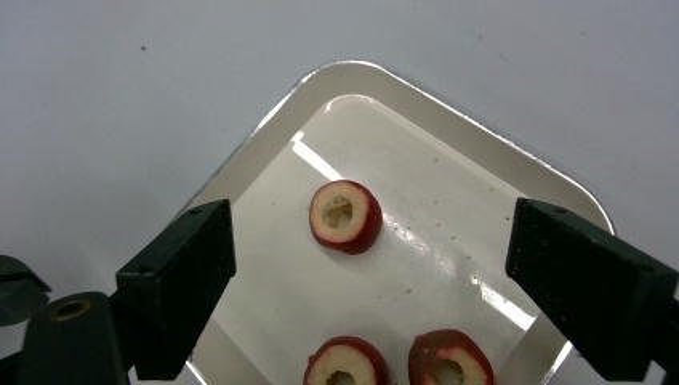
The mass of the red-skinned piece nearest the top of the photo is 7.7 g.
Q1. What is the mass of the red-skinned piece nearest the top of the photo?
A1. 7.7 g.

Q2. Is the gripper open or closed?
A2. Open.

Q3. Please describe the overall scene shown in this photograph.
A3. A shallow, light-coloured tray with rounded corners rests on a pale grey surface. Several red-skinned pieces with pale flesh and hollow centres lie in it, along with small dark specks. Dark gripper parts are visible at the left and right edges of the view.

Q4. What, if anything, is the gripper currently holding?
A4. The gripper is not holding anything.

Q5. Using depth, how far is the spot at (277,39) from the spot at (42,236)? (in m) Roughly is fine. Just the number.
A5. 0.17

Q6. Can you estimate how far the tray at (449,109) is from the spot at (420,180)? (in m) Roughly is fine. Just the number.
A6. 0.03

